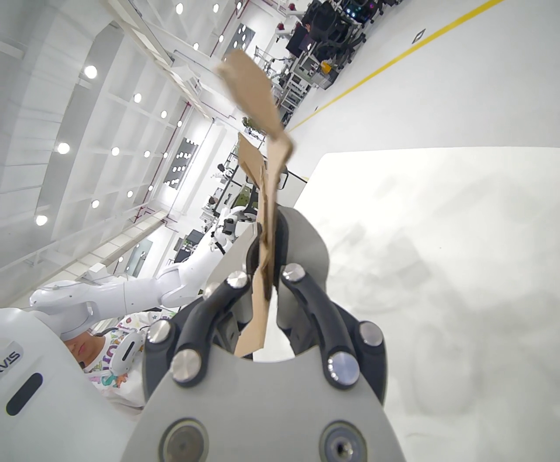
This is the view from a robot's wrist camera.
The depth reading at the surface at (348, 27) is 3.0 metres.
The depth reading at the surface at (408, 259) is 0.3 metres.
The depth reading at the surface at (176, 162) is 6.0 metres.
